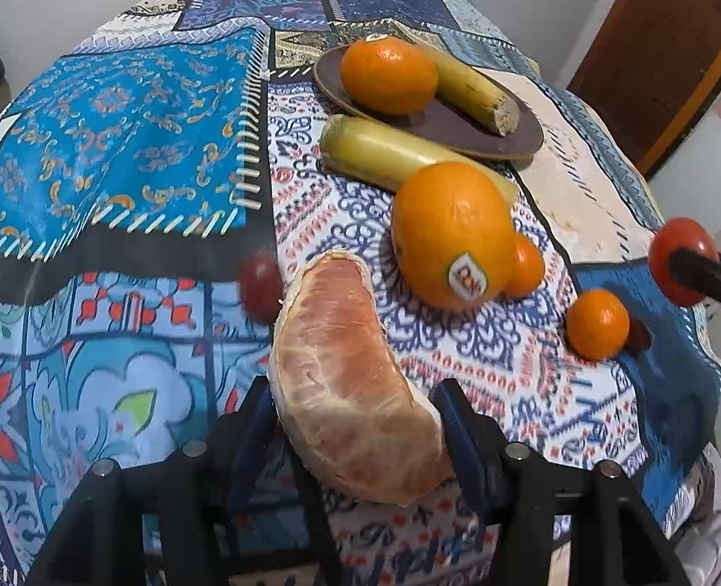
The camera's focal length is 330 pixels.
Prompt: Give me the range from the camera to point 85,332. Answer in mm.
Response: It's roughly 100 mm from the lens.

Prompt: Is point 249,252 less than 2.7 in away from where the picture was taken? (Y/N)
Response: N.

